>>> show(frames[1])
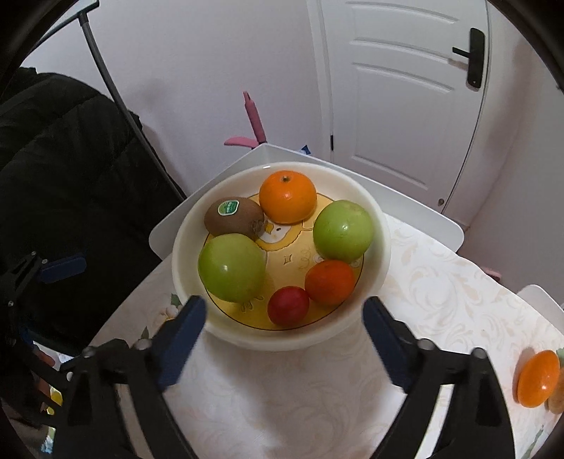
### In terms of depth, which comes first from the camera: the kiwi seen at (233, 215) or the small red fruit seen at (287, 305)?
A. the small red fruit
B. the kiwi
A. the small red fruit

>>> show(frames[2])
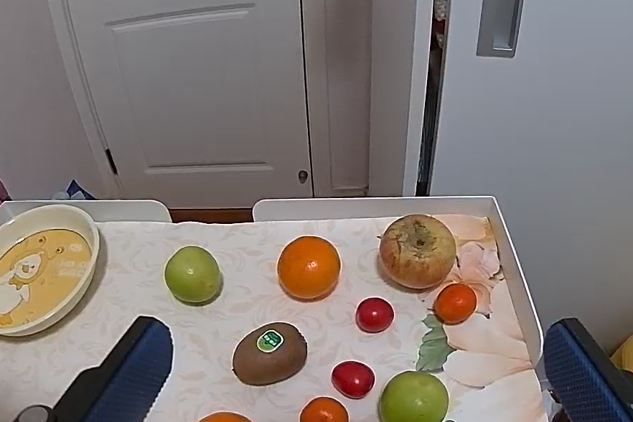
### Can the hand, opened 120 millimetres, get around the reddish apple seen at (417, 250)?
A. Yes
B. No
A. Yes

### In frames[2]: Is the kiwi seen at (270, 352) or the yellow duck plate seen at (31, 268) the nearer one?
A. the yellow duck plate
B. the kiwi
B. the kiwi

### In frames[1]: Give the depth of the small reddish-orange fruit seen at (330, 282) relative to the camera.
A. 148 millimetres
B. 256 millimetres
A. 148 millimetres

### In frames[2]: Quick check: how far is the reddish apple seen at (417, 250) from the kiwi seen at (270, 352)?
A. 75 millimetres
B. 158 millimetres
B. 158 millimetres

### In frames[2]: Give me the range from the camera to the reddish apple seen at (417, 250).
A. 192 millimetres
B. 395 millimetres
B. 395 millimetres

